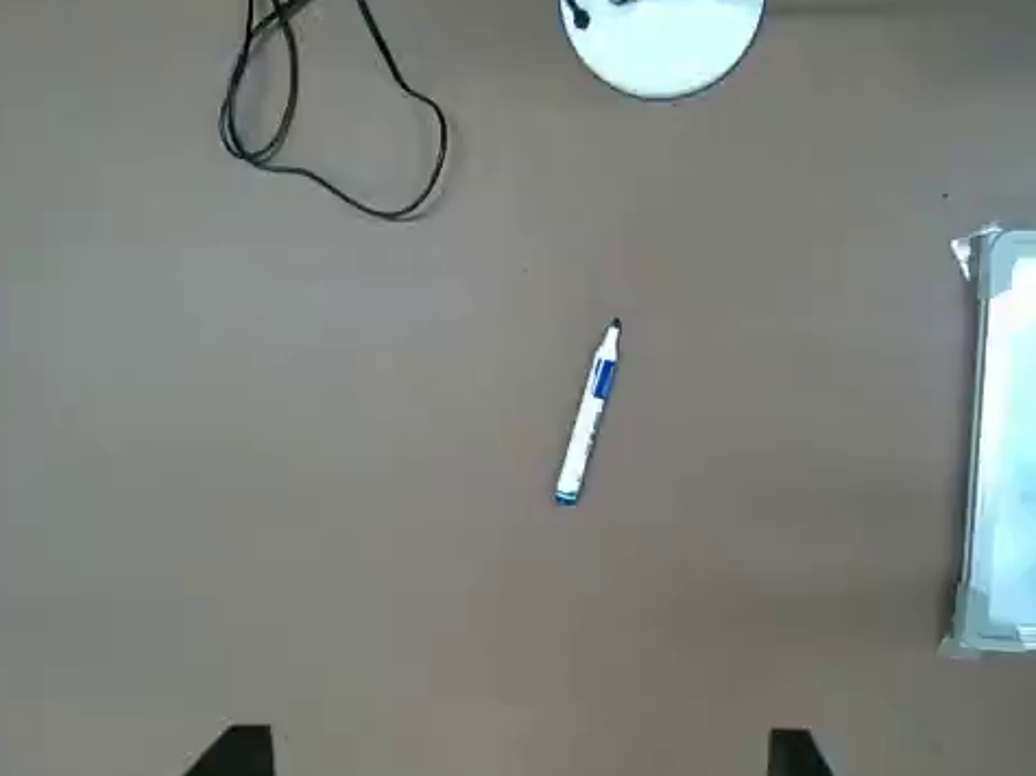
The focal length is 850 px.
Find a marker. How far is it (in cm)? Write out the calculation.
Position in the image: (603, 367)
Endpoints: (564, 503), (617, 319)
Apparent span = √((617 - 564)² + (503 - 319)²) = 191 px
Physical span ≈ 13.7 cm
Distance = focal length × physical span / apparent span = 850 × 13.7 / 191 = 61.0 cm
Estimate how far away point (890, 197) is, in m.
0.59
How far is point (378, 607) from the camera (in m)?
0.63
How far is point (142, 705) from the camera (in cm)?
64.8
